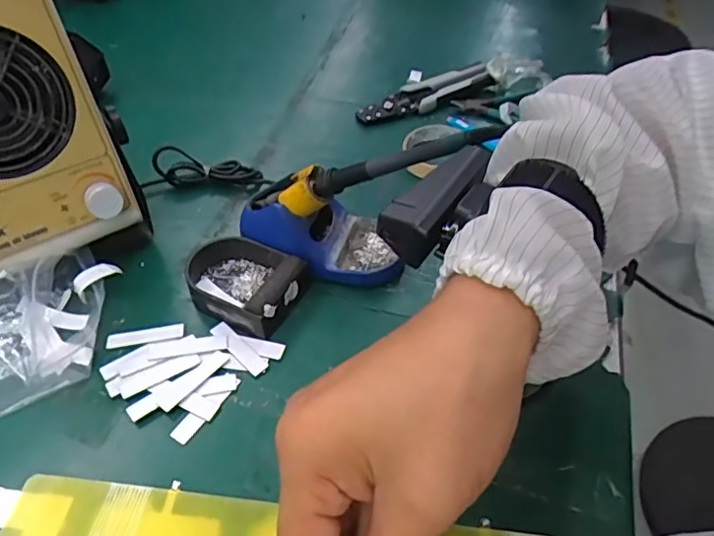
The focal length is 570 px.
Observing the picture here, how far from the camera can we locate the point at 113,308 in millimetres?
503

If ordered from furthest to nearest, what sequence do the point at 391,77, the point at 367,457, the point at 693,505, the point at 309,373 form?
the point at 693,505 > the point at 391,77 > the point at 309,373 > the point at 367,457

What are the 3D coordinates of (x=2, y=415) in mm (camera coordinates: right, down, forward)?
(-274, 114, 440)

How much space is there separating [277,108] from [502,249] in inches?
21.22

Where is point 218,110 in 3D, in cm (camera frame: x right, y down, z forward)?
(-17.9, -20.3, 73.7)

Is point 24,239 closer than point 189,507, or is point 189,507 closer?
point 189,507

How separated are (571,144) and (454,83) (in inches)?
19.37

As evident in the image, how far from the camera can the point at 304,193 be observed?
1.574ft

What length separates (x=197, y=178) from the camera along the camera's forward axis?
0.61 meters

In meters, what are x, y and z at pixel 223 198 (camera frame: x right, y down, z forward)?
(-0.145, -0.075, 0.615)

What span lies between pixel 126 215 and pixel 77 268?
70 mm

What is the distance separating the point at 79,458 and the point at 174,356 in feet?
0.33

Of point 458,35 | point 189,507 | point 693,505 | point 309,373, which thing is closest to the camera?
point 189,507

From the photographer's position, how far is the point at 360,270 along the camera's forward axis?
51.8 cm

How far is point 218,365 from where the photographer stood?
1.525 feet

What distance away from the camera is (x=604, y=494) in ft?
1.27

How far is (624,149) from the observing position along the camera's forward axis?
26.9 centimetres

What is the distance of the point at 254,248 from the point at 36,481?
29.4 cm

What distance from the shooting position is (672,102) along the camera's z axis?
0.31m

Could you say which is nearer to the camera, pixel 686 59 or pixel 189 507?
pixel 189 507

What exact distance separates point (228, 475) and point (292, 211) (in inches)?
8.66

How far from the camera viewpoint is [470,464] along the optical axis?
0.19 meters

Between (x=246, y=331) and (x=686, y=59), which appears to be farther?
(x=246, y=331)
